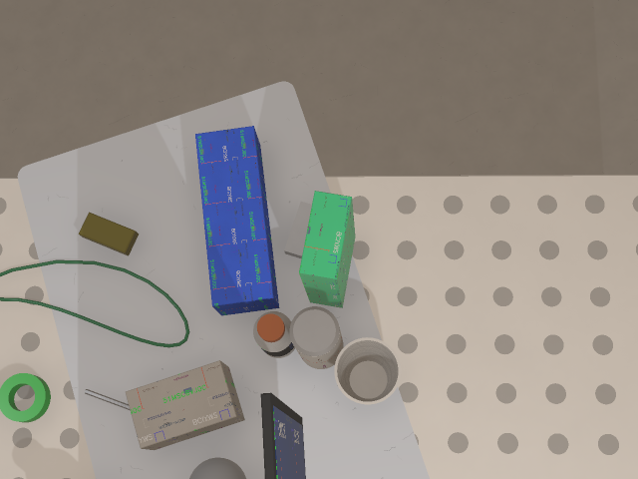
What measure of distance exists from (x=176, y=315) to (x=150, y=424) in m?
0.150

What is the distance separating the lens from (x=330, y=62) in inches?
86.85

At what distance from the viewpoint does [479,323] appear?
113.9 cm

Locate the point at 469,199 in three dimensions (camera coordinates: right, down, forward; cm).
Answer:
(18.3, -4.9, 117.6)

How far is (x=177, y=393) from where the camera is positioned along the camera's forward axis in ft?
3.504

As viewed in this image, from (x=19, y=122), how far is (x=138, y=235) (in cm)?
116.0

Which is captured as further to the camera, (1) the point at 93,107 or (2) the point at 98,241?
(1) the point at 93,107

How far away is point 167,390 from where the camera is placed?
3.509 feet

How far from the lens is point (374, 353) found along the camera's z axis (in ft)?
3.584

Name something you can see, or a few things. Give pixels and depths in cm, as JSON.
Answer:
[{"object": "bottle", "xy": [273, 334], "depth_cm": 105.5}]

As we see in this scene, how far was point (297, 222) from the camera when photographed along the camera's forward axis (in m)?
1.163

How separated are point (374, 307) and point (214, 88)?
118.0 centimetres

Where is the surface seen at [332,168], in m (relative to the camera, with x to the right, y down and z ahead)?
(0.030, -0.159, 2.145)

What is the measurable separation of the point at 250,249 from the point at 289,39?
3.991 ft

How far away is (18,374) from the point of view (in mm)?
1136

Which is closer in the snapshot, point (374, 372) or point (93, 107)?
point (374, 372)

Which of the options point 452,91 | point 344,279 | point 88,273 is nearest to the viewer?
point 344,279

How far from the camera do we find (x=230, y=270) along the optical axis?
3.609ft
